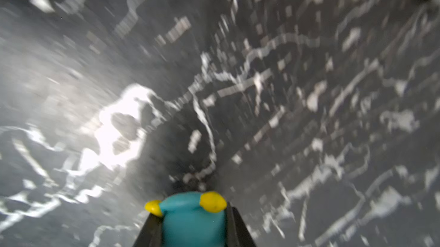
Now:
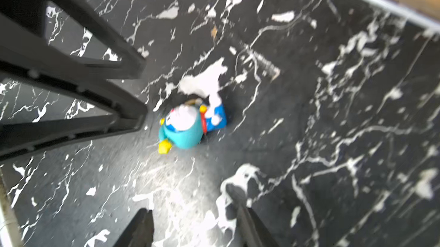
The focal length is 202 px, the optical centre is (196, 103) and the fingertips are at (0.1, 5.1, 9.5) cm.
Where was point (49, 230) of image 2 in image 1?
out of view
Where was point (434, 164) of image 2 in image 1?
[326, 77]
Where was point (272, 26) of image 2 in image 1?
out of view
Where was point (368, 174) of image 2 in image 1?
[271, 90]
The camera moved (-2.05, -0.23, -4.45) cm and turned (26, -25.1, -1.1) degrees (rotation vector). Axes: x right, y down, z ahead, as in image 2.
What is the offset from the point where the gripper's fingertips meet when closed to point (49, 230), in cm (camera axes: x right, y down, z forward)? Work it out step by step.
Same point in image 1: out of view, so can't triangulate
Estimated depth ≈ 18.1 cm
Right of the camera ≈ -13.2 cm
Down from the camera ≈ 10.7 cm
Offset = (right, down, depth) - fingertips = (-13.2, 10.7, 18.1) - (0.1, 5.1, 9.5) = (-13.3, 5.6, 8.6) cm
Between the fingers? no
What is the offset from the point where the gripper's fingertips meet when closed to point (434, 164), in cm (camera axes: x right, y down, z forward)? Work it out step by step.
Same point in image 1: (326, 77)
Lens distortion: small
Corrected for the turn = (326, 77) rotated by (-26, 25.1, 1.1) degrees = (537, 192)
Shift in x = 537 - 434 = 103 px
Pixels from centre = 537 - 196 = 341 px
Depth = (focal length * move right - pixels from centre * move ahead) / shift = (202 * (-2.05) - 341 * (-4.45)) / 103 = (-414.1 - (-1517.45)) / 103 = 1103.35 / 103 = 10.7 cm
Right of the camera ≈ 12.7 cm
Down from the camera ≈ 3.1 cm
Offset = (right, down, depth) - fingertips = (12.7, 3.1, 10.7) - (0.1, 5.1, 9.5) = (12.6, -2.0, 1.2) cm
Between the fingers? no
